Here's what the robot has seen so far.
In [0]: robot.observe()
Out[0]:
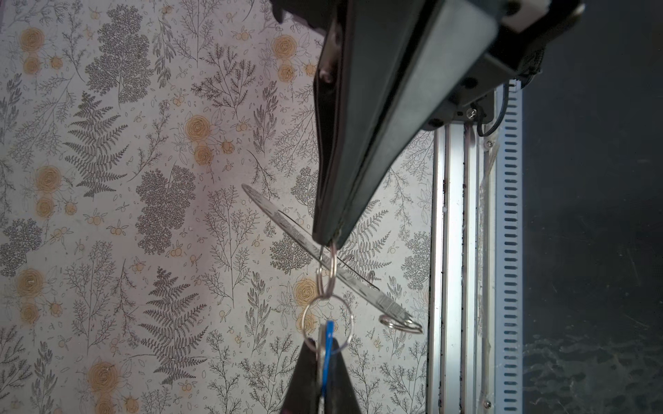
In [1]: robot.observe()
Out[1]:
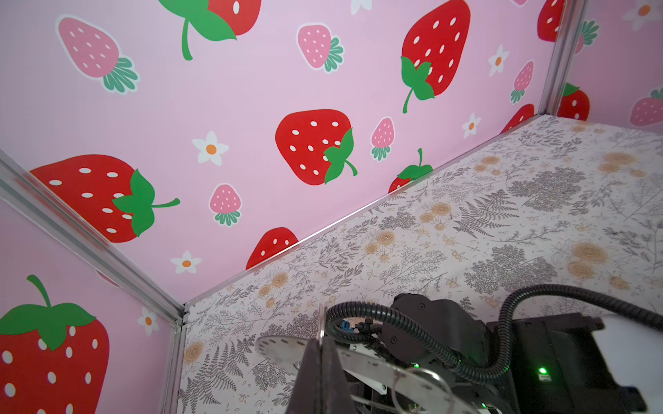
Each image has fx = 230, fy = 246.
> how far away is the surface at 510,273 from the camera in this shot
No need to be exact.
15 in.
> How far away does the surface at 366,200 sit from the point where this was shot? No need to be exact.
26 in.
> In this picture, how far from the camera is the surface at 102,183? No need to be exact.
17 in.
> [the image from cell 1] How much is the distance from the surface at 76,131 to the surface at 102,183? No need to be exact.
3 in.
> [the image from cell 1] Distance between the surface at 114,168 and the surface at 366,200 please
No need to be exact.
22 in.
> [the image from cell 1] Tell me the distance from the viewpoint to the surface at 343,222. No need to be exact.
24 in.
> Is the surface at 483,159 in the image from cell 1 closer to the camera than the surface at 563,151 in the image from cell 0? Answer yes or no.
No.
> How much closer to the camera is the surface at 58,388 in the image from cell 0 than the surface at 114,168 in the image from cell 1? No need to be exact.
3 in.
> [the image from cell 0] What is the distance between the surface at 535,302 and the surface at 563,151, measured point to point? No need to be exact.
9 in.
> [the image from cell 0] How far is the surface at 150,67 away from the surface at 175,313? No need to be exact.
14 in.
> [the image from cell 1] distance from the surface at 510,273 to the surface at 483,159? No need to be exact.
14 in.
